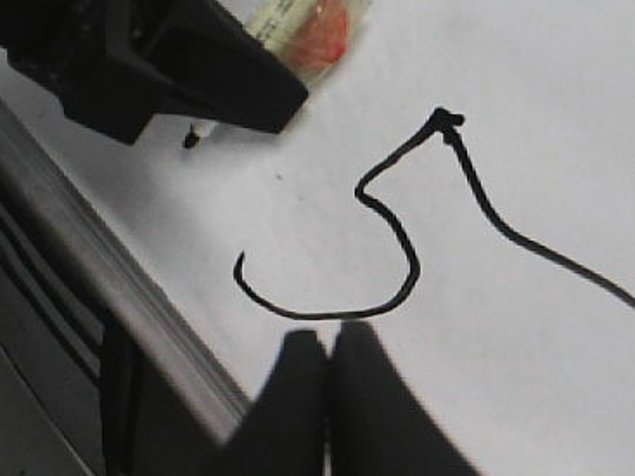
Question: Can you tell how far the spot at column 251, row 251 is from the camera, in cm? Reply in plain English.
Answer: The estimated depth of the spot at column 251, row 251 from the camera is 31.4 cm.

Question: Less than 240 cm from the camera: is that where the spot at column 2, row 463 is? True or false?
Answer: True.

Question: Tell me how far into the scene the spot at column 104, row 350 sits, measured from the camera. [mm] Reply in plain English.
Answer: Seen from the camera, the spot at column 104, row 350 lies at a depth of 518 mm.

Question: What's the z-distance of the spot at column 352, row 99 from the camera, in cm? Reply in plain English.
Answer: The camera sees the spot at column 352, row 99 at a depth of 30.1 cm.

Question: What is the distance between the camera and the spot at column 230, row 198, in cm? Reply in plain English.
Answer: From the viewpoint of this photo, the spot at column 230, row 198 is 32.0 cm away.

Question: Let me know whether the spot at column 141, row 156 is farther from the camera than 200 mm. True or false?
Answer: True.

